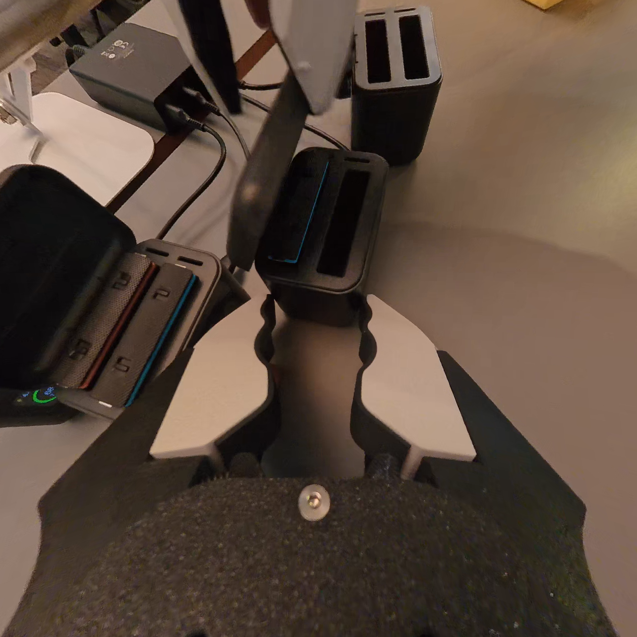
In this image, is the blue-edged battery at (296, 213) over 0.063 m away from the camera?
yes
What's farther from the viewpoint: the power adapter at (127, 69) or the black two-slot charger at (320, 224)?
the power adapter
